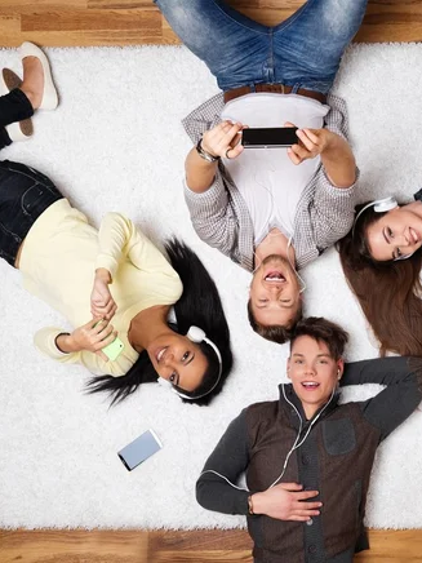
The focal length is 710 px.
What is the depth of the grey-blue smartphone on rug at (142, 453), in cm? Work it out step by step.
Edge pixels: (121, 463), (157, 437)
Physical span ≈ 15.9 cm
Span in pixels = √((157 − 121)² + (463 − 437)²) = 44 px
Distance from the camera = focal length × physical span ÷ span in pixels = 710 × 15.9 ÷ 44 = 256.6 cm
